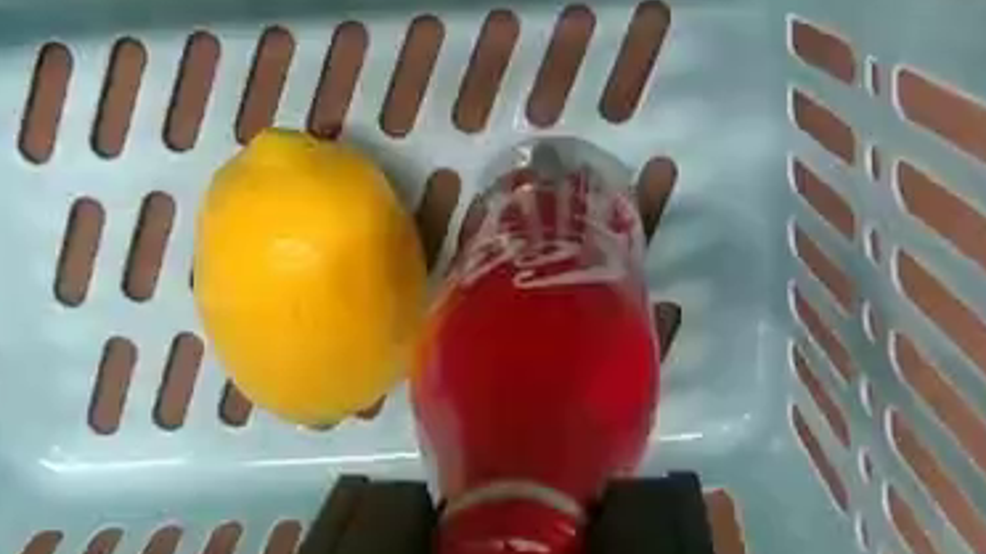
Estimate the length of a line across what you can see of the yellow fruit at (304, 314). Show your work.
Physical size: about 7.9 cm
Opposite edges: (289, 423), (329, 143)
Size in the image = sqrt((329 - 289)^2 + (423 - 143)^2) = 283 px
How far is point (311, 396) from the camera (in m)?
0.276
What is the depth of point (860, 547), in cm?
25.8
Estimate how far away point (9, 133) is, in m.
0.304
